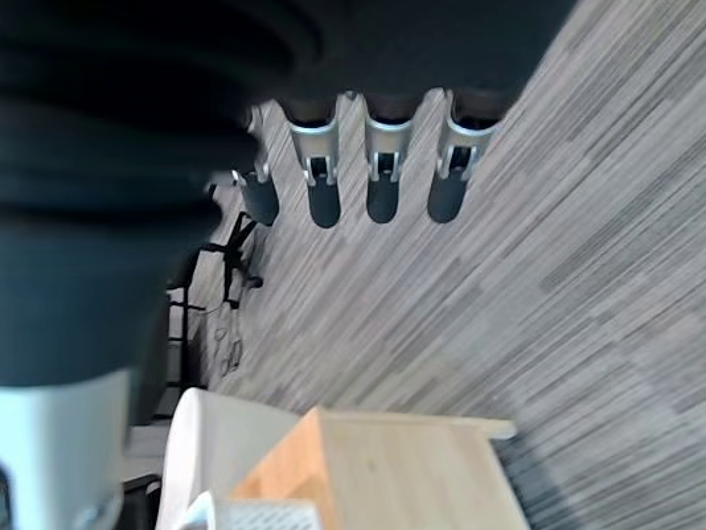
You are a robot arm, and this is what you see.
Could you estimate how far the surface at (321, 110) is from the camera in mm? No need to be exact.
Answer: 120
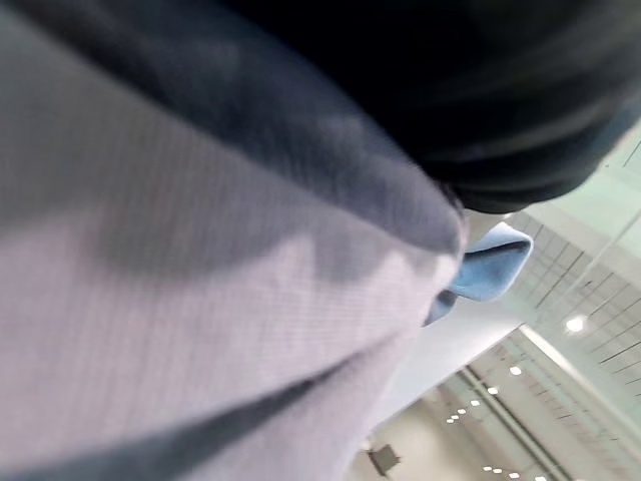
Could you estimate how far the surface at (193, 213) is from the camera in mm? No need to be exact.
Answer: 49
